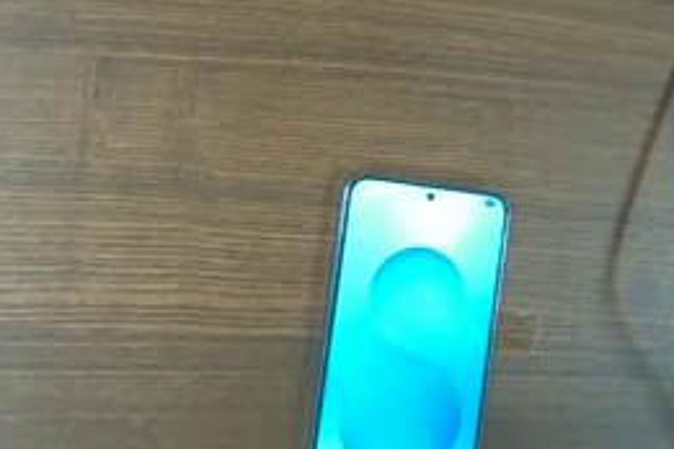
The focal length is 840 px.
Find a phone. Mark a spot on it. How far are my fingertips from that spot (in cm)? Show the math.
Where the fingertips would meet: at (357, 448), depth ~ 9.5 cm
Phone: at (424, 230), depth ~ 34.2 cm
Ahead = object depth - fingertip depth = 34.2 - 9.5 = 24.7 cm
Right of the fingertips ~ 2.5 cm
Down from the fingertips ~ -0.2 cm
Straight-line distance = sqrt(ahead**2 + right**2 + down**2) = sqrt(24.7**2 + 2.5**2 + (-0.2)**2) = 24.8 cm
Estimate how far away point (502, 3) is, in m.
0.363
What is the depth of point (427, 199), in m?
0.343
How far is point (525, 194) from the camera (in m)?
0.363
